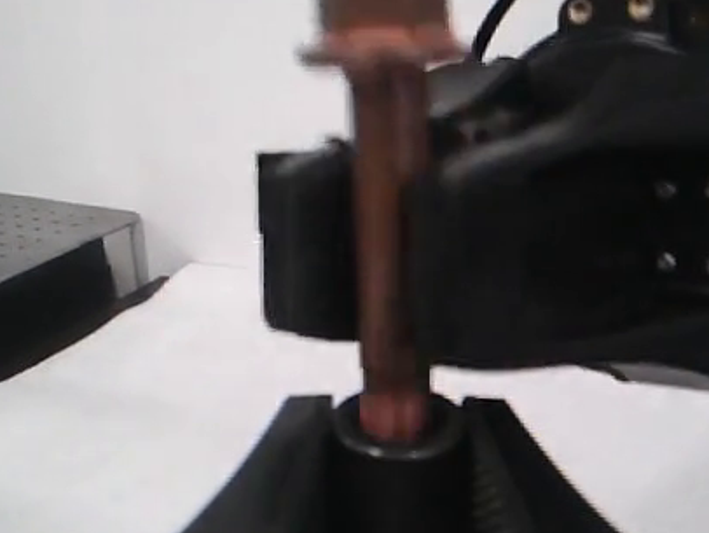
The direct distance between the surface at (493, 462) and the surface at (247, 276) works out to 76.3 centimeters.
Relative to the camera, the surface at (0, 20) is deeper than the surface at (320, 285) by 73.7 centimeters.
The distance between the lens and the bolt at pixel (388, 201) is 9.9 centimeters.
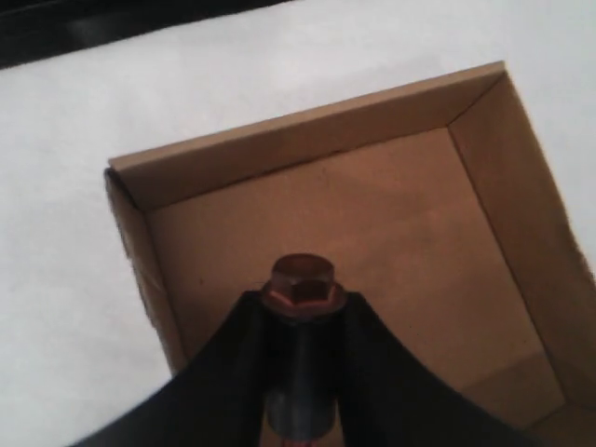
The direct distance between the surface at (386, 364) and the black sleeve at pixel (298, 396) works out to 3.2 centimeters.
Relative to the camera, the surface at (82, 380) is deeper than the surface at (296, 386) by 6.5 centimeters.
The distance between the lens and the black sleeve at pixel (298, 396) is 10.5 centimeters.
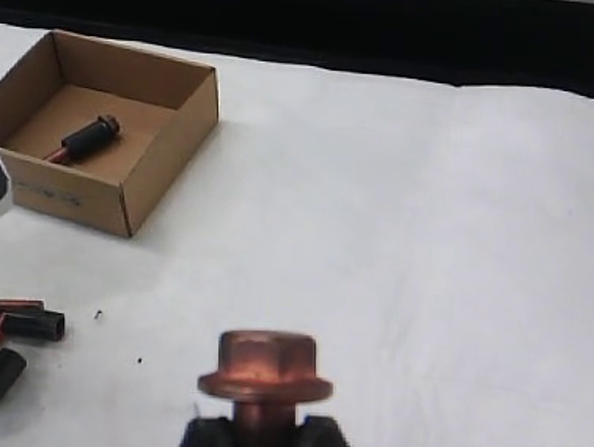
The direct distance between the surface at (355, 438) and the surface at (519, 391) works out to 10.3 centimeters.
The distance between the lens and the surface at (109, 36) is 77.2 centimeters.
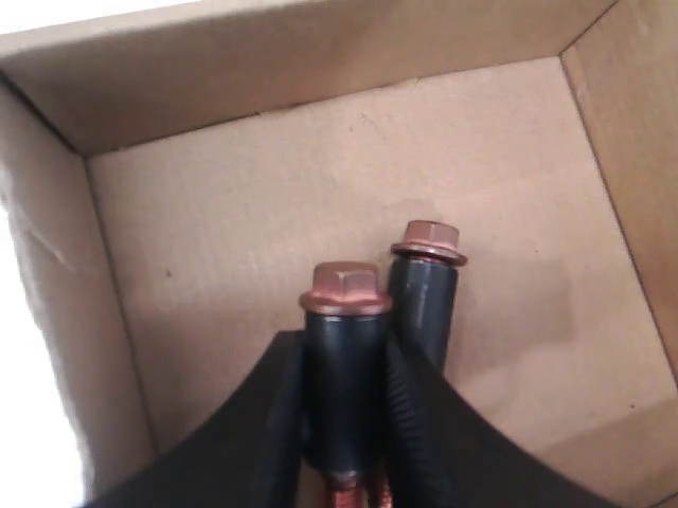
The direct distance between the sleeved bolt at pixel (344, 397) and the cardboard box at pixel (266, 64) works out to 7.9 centimeters.
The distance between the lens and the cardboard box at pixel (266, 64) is 12.6 centimeters.
